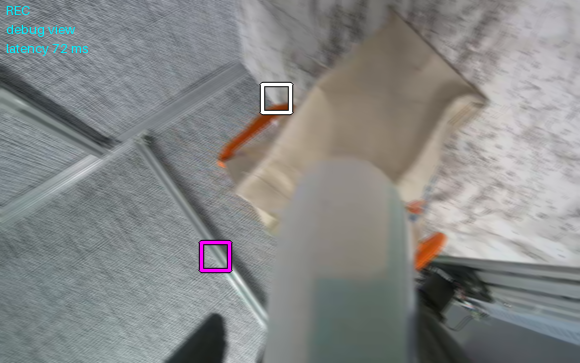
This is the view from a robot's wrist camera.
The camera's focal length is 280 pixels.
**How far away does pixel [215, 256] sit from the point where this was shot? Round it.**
Roughly 0.86m.

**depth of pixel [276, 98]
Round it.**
Roughly 0.82m.

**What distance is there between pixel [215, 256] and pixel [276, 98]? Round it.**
Roughly 0.47m.

